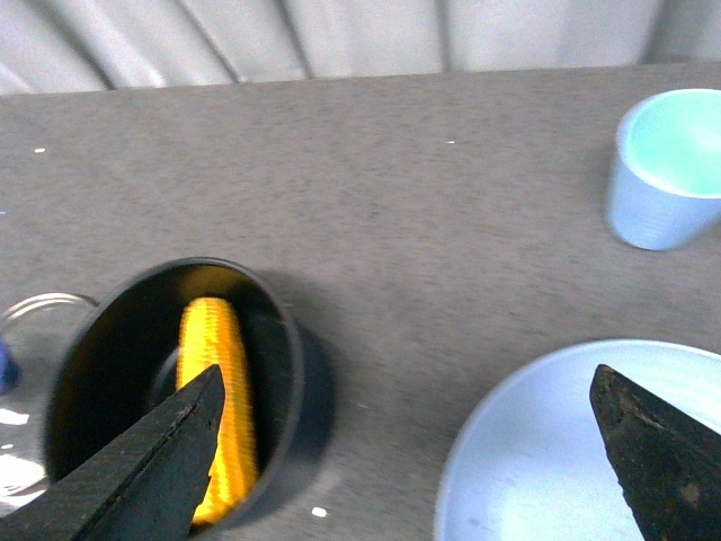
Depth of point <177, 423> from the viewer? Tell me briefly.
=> Depth: 0.079 metres.
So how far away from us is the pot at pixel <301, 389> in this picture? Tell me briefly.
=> Its depth is about 0.239 metres.
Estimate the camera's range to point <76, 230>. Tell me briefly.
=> 0.461 metres from the camera.
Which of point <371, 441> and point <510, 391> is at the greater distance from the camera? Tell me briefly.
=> Point <371, 441>, I'd say.
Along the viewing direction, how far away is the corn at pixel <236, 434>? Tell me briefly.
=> I'd say 0.286 metres.
